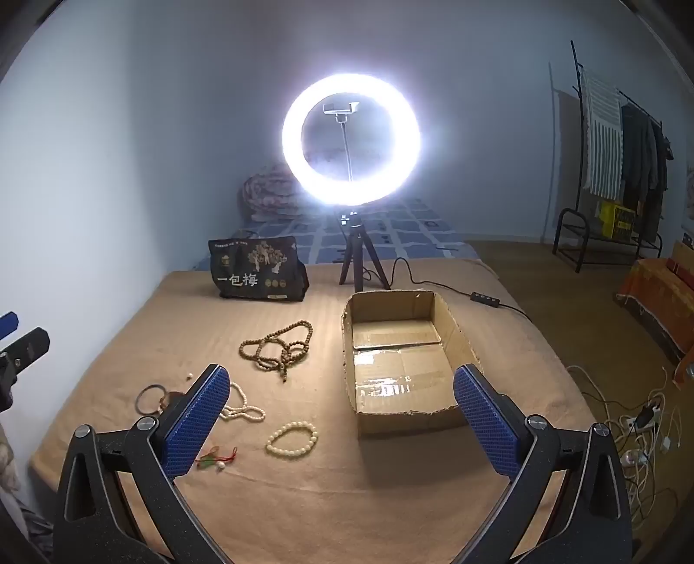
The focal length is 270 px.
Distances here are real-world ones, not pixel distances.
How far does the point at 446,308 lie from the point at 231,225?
1.09 meters

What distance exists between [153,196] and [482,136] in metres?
1.90

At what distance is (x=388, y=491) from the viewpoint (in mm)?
233

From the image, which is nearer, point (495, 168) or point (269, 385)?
point (269, 385)

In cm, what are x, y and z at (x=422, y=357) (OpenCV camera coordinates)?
(13.2, 11.2, 41.2)

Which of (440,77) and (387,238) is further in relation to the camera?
(440,77)

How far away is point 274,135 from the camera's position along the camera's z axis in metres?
1.45

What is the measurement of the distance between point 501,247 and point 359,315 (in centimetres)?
168.1

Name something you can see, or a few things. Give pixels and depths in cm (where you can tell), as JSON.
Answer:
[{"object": "loose pearl", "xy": [189, 377]}, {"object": "metal bangle", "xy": [149, 398]}, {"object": "tripod", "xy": [355, 249], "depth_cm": 54.5}, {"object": "white bead bracelet", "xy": [291, 438]}, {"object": "white pearl necklace", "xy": [243, 408]}, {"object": "empty cardboard box", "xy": [451, 321], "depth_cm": 41.0}]

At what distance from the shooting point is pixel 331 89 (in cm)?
39.0

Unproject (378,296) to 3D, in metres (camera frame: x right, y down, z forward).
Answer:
(0.068, 0.015, 0.489)

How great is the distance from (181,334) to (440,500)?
0.56 meters

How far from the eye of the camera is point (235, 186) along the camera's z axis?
3.961ft

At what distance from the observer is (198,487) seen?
0.23m

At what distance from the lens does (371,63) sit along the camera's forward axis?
1.23m

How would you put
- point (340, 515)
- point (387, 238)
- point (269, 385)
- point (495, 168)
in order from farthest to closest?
point (495, 168)
point (387, 238)
point (269, 385)
point (340, 515)

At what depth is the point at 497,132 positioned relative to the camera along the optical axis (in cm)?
139.5

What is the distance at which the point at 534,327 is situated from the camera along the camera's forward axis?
452mm
